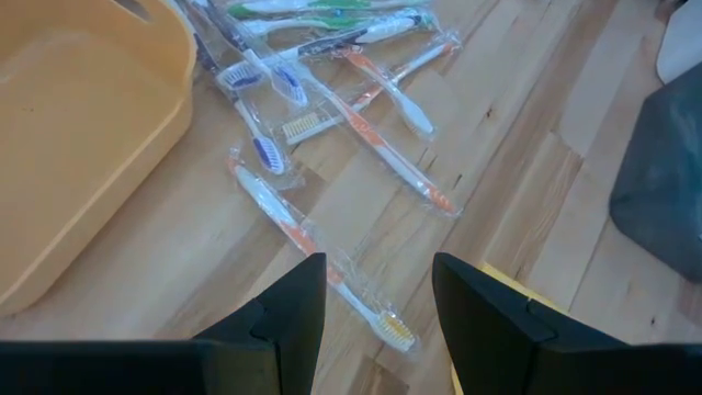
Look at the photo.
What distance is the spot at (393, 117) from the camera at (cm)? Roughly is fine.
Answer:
roughly 30 cm
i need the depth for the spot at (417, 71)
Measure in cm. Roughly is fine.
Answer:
roughly 32 cm
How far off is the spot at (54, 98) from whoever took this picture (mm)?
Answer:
roughly 239 mm
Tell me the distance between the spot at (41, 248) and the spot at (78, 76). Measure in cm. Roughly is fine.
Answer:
roughly 12 cm
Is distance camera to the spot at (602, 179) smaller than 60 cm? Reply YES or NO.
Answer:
YES
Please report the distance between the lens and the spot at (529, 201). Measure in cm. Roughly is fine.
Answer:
roughly 31 cm
